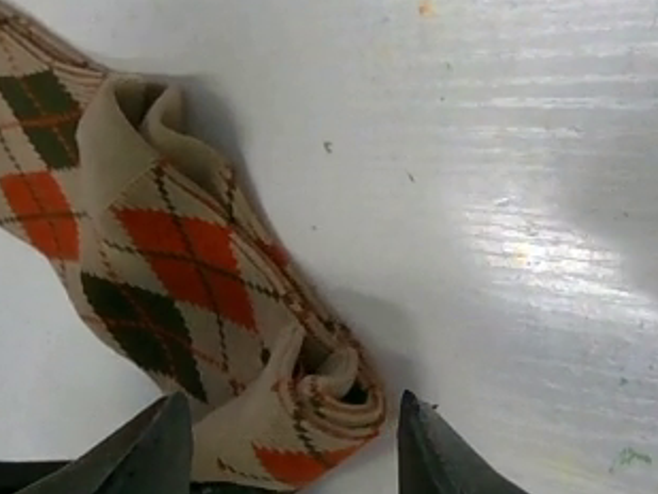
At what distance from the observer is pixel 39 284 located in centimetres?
32.5

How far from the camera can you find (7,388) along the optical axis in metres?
0.37

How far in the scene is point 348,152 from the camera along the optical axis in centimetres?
21.0

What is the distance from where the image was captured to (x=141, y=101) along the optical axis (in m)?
0.24

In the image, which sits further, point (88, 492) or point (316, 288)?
point (316, 288)

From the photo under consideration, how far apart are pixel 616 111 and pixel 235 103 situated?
0.345 ft

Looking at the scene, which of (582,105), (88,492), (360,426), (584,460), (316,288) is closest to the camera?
(88,492)

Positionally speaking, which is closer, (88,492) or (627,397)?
(88,492)

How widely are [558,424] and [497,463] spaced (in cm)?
2.2

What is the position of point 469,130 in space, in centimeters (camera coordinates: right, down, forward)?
(3.1, -2.5, 18.7)

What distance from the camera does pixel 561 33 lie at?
0.17m

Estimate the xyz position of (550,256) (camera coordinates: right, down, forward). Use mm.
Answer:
(48, 2, 181)

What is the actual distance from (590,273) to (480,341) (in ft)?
0.11

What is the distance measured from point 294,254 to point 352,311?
2.3 centimetres

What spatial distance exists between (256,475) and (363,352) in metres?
0.04

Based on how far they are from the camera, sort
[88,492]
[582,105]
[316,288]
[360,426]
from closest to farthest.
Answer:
[88,492] < [582,105] < [360,426] < [316,288]

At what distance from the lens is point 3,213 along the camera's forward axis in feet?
1.00

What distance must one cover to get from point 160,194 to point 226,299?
0.114 feet

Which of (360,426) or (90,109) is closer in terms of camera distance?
(360,426)

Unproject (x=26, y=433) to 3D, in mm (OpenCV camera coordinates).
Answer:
(-137, 84, 372)

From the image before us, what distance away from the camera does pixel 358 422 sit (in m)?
0.21

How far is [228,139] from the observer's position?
0.23m

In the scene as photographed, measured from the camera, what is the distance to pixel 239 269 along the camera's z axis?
0.767ft
